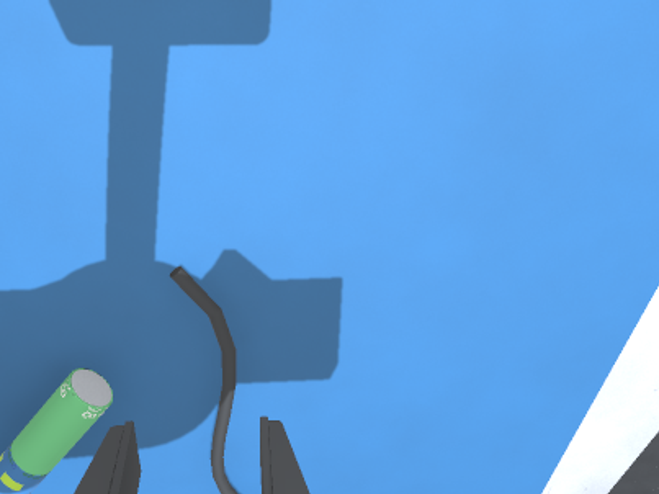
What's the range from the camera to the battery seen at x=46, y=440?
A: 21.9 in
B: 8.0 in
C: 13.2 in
B: 8.0 in
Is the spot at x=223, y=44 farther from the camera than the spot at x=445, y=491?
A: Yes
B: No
B: No
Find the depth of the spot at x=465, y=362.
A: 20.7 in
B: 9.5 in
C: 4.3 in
B: 9.5 in
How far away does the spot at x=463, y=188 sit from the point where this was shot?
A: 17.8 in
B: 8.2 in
B: 8.2 in
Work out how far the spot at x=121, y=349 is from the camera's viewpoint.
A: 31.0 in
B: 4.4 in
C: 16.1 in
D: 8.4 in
D: 8.4 in
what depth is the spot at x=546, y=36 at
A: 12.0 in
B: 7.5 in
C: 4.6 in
B: 7.5 in
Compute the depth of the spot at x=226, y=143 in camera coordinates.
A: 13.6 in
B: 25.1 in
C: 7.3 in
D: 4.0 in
C: 7.3 in
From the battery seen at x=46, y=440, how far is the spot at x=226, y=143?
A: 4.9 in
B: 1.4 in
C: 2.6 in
A: 4.9 in
